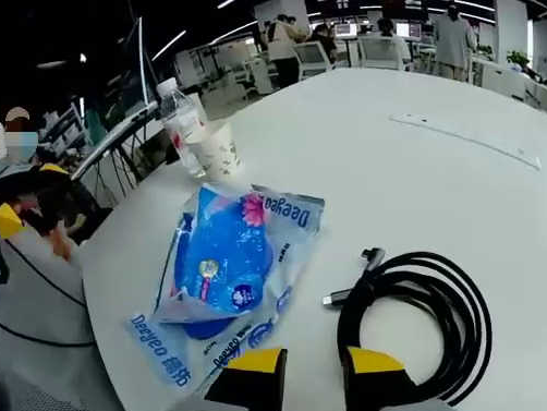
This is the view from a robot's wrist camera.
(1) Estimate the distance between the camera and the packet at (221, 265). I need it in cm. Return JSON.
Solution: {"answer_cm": 19}
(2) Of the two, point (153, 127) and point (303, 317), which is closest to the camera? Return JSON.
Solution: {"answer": "point (303, 317)"}
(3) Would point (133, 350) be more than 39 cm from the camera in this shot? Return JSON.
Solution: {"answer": false}
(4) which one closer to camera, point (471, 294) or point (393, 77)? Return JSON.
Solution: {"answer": "point (471, 294)"}
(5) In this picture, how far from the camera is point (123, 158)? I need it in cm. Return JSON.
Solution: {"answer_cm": 125}
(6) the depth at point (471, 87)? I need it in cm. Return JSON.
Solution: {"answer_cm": 50}
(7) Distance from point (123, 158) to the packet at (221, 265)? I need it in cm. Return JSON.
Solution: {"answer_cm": 146}
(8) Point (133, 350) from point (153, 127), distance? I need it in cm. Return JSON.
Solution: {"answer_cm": 189}
